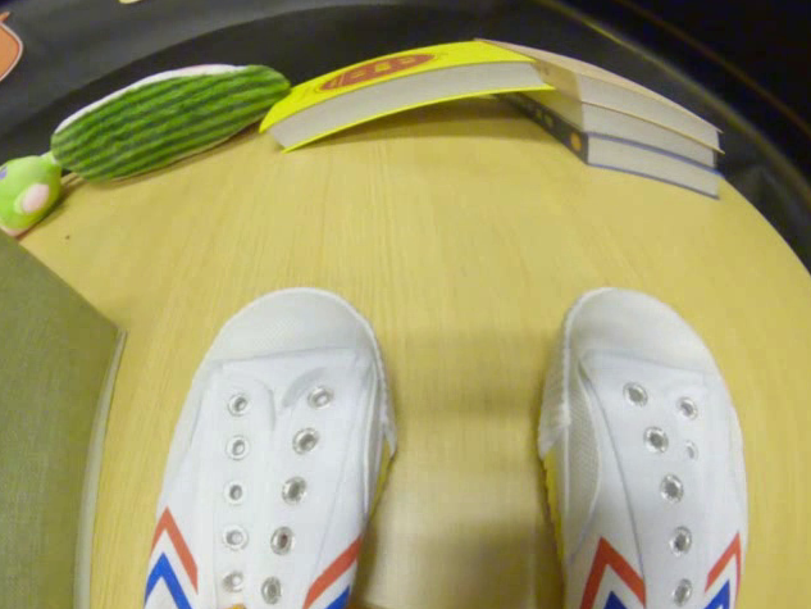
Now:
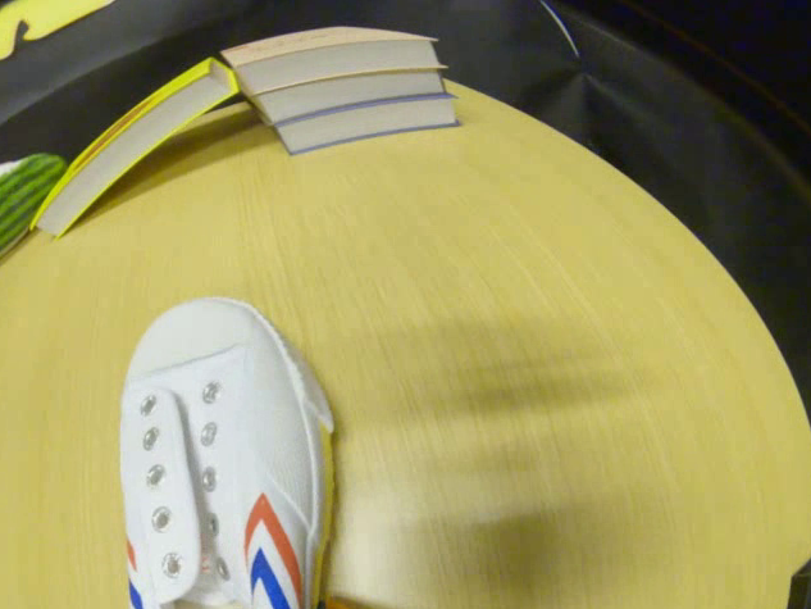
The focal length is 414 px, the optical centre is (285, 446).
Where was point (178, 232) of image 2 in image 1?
[483, 190]
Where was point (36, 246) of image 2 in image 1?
[249, 153]
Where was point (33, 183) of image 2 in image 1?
[257, 92]
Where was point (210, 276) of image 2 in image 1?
[543, 249]
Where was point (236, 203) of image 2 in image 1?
[540, 185]
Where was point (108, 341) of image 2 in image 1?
[417, 275]
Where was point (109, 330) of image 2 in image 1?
[416, 263]
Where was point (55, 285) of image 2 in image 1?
[303, 195]
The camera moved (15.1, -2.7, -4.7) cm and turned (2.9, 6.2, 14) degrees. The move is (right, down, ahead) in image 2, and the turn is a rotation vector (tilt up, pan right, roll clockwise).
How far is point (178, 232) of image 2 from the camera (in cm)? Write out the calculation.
Match in image 1: (483, 190)
Lens distortion: too large to triangulate
Estimated depth: about 28.4 cm
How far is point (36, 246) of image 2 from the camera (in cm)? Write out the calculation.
Match in image 1: (249, 153)
Lens distortion: too large to triangulate
Estimated depth: about 36.7 cm
